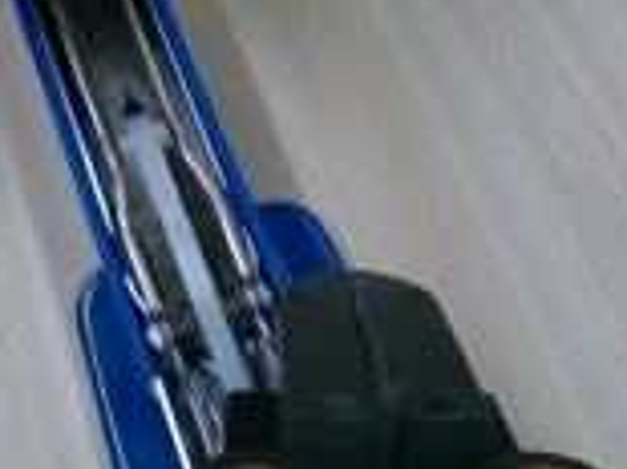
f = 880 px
Which of pixel (216, 289) and pixel (556, 62) is at the front, depth-wise? Tell me briefly. Pixel (216, 289) is closer to the camera.
Estimate depth: pixel (240, 260). Tell me briefly. The depth is 136 mm.
What's the z-distance of pixel (34, 115) from the camera? Tell me briefly. That's 185 mm.
Along the viewing direction, how far away is pixel (370, 22)? Tell me briefly. I'd say 190 mm.
Please identify which of pixel (467, 289) and pixel (135, 289) is nearest the camera. Tell me briefly. Pixel (135, 289) is closer to the camera.
